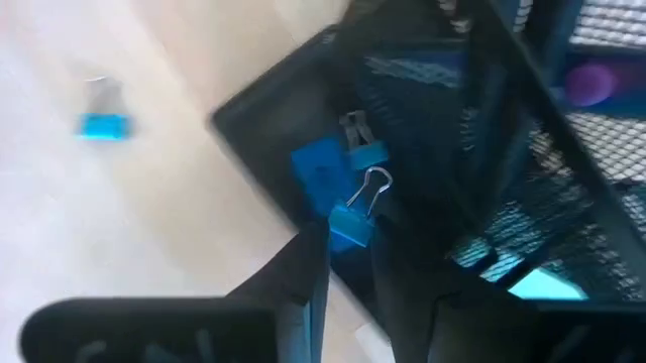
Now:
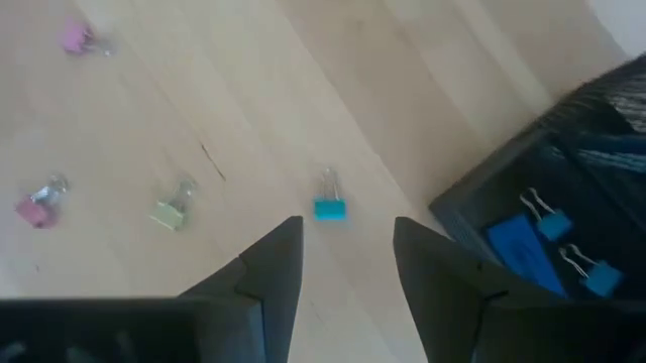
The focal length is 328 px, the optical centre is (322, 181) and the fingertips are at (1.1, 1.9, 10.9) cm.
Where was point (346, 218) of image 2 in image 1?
[121, 137]
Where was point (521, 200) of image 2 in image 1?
[340, 125]
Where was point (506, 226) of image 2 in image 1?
[311, 150]
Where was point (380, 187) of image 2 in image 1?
[166, 98]
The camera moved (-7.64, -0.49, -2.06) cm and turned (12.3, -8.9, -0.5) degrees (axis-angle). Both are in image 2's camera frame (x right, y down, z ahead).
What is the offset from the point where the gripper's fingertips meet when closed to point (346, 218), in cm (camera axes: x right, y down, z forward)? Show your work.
Same point in image 1: (121, 137)
Lens distortion: small
Without the rotation = (121, 137) rotated by (-12.3, 8.9, 0.5) degrees = (187, 207)
Shift in x = 187 - 346 = -159 px
Pixels from centre = 187 - 322 = -135 px
Depth = (focal length · move right - pixels from centre · move ahead) / shift = (328 · (-7.64) - (-135) · (-2.06)) / (-159) = (-2505.92 - 278.1) / (-159) = -2784.02 / (-159) = 17.5 cm
Right of the camera = (x - centre x) · depth / focal length = (346 - 322) · 17.5 / 328 = 1.3 cm
Down from the camera = (y - centre y) · depth / focal length = (218 - 181) · 17.5 / 328 = 2.0 cm
From the fingertips = (right, down, depth) - fingertips = (1.3, 2.0, 17.5) - (1.1, 1.9, 10.9) = (0.2, 0.1, 6.6) cm
Between the fingers? no
